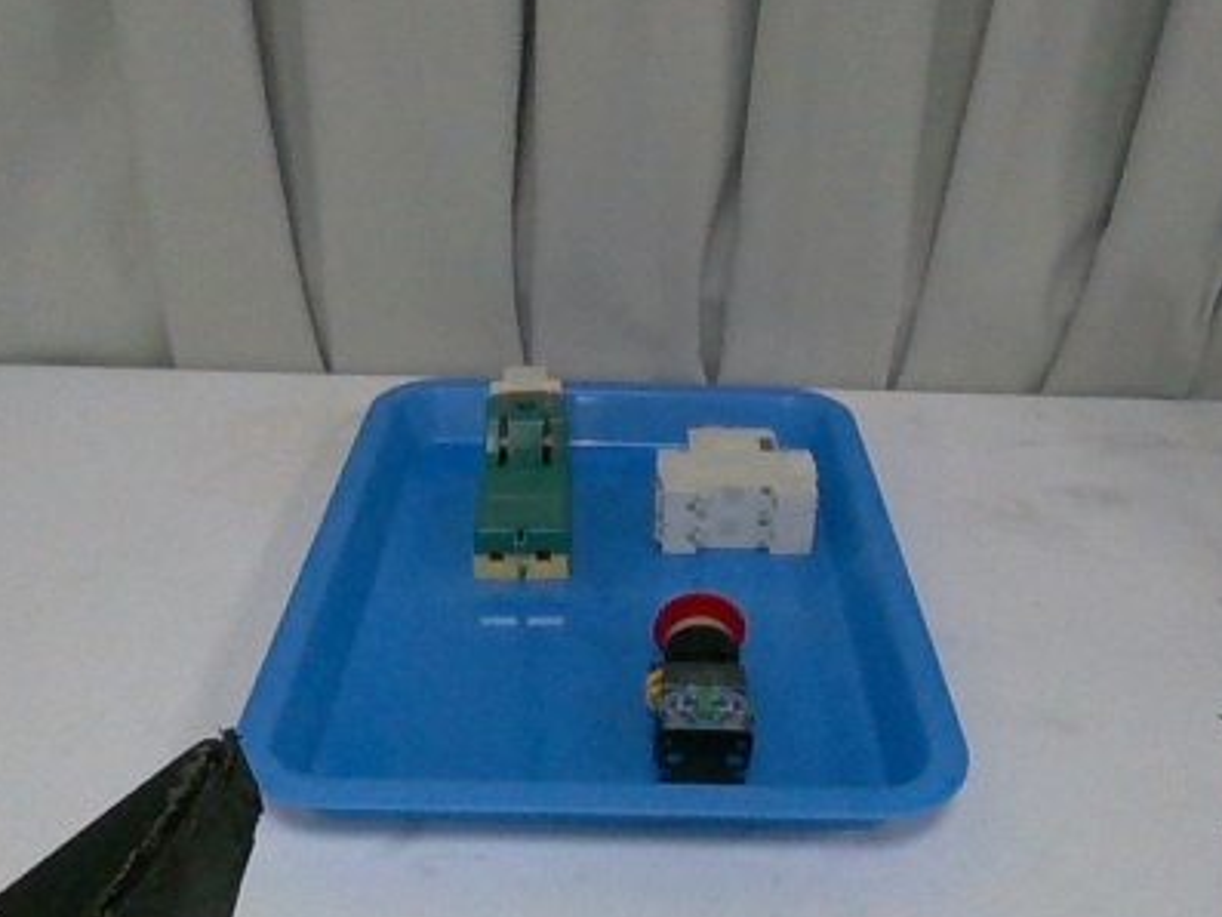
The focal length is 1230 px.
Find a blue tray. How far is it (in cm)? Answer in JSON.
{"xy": [426, 690], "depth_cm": 50.4}
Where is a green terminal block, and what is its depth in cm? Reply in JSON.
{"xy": [521, 533], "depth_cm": 55.7}
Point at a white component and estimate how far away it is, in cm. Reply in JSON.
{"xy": [734, 490], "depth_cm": 58.2}
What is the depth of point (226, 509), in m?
0.626
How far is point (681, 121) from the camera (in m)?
0.652
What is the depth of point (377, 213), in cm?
68.4
